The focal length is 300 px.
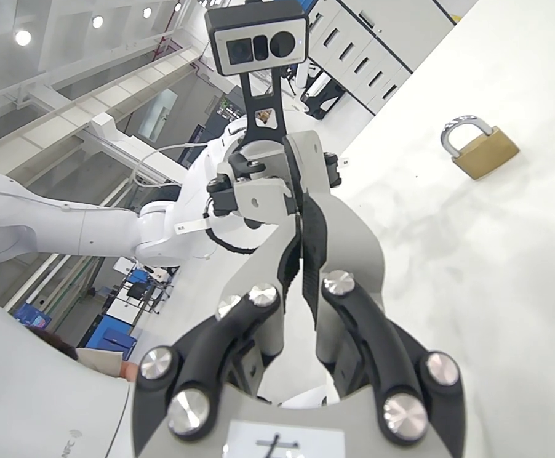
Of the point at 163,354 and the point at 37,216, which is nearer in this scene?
the point at 163,354

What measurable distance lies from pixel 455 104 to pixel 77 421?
1.905ft

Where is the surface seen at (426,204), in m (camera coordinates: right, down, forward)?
(0.161, -0.028, 0.310)

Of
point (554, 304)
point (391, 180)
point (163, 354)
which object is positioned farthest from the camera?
point (391, 180)

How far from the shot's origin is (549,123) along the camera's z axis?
0.728ft

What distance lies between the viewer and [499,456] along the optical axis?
0.512 ft

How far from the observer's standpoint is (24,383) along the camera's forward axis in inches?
12.99

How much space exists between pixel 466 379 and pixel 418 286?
8.9 cm

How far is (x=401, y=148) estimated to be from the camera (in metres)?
0.411

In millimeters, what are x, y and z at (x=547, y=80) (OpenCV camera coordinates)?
(245, -133, 240)

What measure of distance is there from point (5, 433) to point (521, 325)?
0.465 metres

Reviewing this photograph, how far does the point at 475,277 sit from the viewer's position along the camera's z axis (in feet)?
0.727

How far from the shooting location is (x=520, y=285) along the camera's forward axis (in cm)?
18.9

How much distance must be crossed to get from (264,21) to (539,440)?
279 mm

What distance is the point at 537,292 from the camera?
0.178 meters

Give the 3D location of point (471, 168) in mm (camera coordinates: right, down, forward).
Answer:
(178, -56, 258)

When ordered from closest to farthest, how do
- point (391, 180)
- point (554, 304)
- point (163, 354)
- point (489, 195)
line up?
point (163, 354) → point (554, 304) → point (489, 195) → point (391, 180)

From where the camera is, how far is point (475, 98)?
31.8 centimetres

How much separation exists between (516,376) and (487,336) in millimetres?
31

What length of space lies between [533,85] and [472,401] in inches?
10.95

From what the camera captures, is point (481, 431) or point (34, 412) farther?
point (34, 412)

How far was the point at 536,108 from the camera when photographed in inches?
9.42

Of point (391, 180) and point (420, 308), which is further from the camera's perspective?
point (391, 180)
